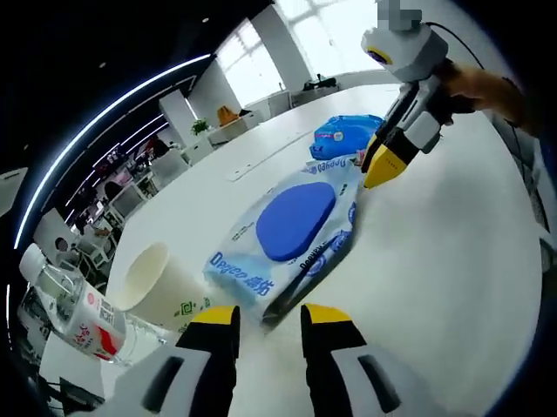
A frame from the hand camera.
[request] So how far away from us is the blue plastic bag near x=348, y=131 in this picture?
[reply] Close to 10.6 inches.
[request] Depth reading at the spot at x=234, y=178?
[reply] About 16.9 inches.
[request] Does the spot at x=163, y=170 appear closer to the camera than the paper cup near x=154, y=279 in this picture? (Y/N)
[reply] N.
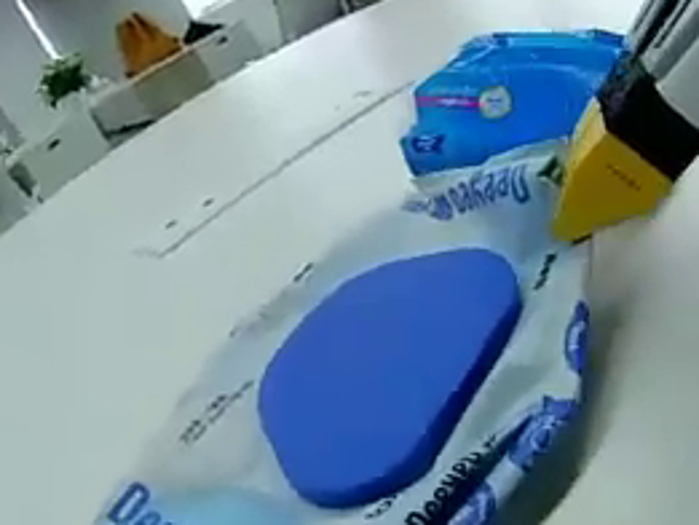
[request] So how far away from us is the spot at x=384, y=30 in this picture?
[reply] Close to 33.8 inches.
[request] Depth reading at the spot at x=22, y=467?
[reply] About 9.7 inches.
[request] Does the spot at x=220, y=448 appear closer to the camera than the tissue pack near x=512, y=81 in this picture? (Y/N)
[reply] Y.
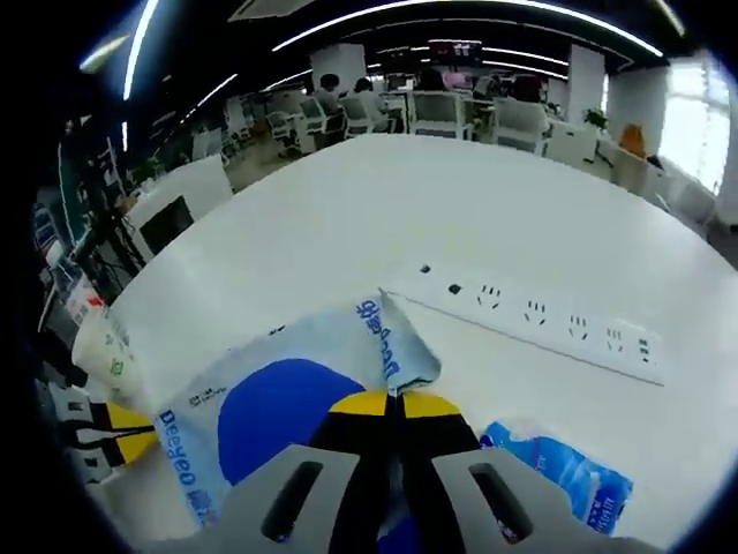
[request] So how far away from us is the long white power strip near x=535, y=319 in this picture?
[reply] Close to 6.9 inches.
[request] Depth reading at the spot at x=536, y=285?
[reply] About 7.9 inches.
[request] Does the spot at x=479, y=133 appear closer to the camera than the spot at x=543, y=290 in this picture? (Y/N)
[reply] N.
